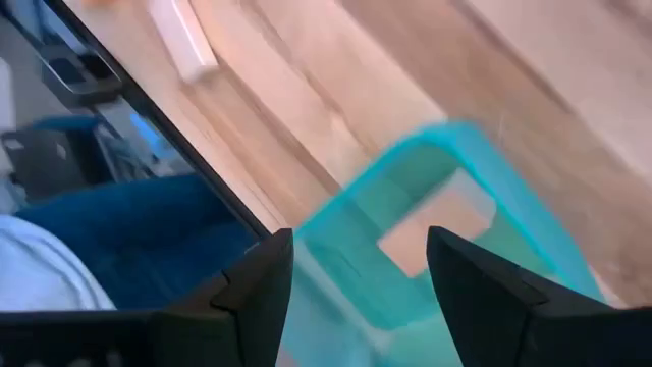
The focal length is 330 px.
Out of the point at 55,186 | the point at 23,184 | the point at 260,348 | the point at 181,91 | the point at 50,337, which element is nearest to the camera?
the point at 50,337

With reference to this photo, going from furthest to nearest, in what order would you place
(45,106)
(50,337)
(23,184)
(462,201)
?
(45,106)
(23,184)
(462,201)
(50,337)

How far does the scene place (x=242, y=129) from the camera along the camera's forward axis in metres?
0.263

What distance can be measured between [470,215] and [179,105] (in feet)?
0.822

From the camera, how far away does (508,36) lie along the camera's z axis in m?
0.155

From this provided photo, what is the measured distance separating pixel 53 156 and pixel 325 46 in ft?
4.112

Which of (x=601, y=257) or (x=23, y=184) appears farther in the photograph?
(x=23, y=184)

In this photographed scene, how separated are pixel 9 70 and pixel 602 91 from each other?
3.354 m

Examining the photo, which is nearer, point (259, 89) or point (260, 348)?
point (260, 348)

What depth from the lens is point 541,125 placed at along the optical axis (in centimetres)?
16.3

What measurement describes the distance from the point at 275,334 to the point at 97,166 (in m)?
1.244

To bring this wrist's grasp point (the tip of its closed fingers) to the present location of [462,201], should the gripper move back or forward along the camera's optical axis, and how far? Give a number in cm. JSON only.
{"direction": "forward", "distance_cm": 5.7}

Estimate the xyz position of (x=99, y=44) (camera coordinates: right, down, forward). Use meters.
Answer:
(-0.221, -0.133, 0.310)

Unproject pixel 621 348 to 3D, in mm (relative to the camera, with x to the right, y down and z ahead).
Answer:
(37, 21, 42)

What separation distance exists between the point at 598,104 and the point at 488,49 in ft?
0.180

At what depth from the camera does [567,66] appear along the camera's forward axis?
0.487ft

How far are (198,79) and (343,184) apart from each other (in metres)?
0.147

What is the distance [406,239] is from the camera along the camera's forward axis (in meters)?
0.191

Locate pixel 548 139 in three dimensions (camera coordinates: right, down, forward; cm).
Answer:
(10.8, -2.3, 16.3)

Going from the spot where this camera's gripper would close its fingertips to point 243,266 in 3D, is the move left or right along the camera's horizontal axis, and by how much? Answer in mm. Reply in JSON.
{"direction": "left", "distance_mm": 31}

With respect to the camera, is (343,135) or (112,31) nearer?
(343,135)

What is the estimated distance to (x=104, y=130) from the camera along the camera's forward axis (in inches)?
43.32

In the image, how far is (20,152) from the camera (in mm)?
1187

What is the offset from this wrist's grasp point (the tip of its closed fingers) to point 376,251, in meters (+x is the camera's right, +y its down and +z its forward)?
(0.023, 0.030, 0.136)

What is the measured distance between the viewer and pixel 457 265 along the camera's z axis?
3.27 inches

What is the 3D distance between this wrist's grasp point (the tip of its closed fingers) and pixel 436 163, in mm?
105

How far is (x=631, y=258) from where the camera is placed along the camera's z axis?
0.166 m
